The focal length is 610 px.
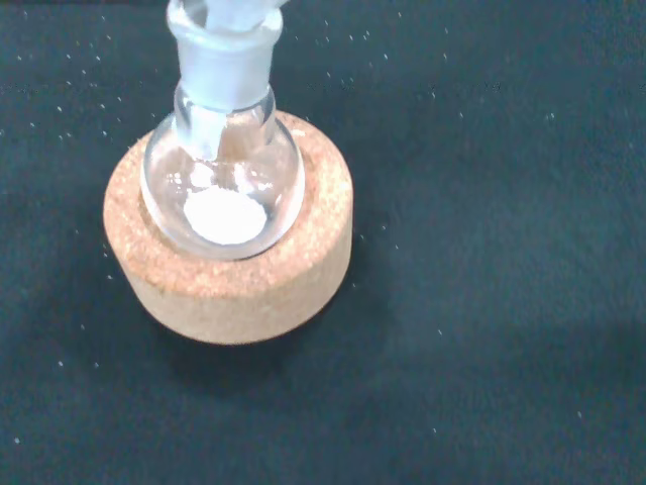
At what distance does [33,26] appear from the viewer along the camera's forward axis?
0.321 m

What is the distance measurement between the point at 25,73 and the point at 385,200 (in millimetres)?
187

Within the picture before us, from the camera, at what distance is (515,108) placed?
1.002 feet

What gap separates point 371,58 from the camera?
1.046 feet

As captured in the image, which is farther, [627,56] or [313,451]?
[627,56]

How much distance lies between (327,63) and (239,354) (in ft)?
0.521

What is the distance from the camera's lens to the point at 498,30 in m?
0.332

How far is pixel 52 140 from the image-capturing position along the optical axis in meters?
0.285

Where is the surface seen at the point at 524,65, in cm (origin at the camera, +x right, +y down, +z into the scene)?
(10.2, -9.2, 32.0)

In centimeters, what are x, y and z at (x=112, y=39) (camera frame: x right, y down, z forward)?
(-10.9, -10.4, 31.9)

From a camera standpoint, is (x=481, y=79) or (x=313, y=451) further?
(x=481, y=79)

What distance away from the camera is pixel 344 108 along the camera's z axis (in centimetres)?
30.2

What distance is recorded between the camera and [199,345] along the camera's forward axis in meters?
0.242

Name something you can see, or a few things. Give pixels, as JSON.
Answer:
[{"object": "cork ring", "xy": [234, 288]}]

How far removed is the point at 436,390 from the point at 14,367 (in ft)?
0.525

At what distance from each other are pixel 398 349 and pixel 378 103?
4.95 inches

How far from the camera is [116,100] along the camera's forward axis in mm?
298
